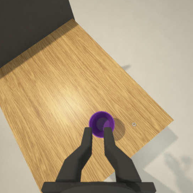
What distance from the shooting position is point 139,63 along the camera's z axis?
4.253ft

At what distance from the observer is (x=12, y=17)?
1.456ft

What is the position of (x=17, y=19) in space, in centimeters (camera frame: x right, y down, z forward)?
(-34.1, -33.4, 45.9)

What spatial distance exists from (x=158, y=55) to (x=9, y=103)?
1526 mm

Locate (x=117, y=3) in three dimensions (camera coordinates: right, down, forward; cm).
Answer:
(31.8, -139.9, 158.7)

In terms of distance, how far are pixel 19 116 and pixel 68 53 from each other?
1.247 ft

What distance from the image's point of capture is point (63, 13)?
556 millimetres

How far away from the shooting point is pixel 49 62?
0.542 meters

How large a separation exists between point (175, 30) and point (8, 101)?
6.215 ft

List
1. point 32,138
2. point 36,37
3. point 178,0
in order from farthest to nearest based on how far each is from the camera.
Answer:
point 178,0, point 36,37, point 32,138

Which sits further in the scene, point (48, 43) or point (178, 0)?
point (178, 0)

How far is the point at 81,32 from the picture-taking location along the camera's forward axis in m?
0.569

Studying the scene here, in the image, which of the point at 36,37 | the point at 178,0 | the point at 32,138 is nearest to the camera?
the point at 32,138

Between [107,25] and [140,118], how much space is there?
1545 mm

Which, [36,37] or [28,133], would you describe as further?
[36,37]

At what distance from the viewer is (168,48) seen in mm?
1306

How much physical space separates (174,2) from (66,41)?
1861mm

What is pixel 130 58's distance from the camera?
1326mm

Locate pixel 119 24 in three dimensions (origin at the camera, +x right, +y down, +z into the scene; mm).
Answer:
(323, -1020, 1485)

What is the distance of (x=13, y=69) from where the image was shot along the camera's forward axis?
0.555 meters

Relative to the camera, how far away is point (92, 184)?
0.213ft

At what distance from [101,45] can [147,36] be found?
0.614m

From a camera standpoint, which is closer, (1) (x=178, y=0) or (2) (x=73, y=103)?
(2) (x=73, y=103)
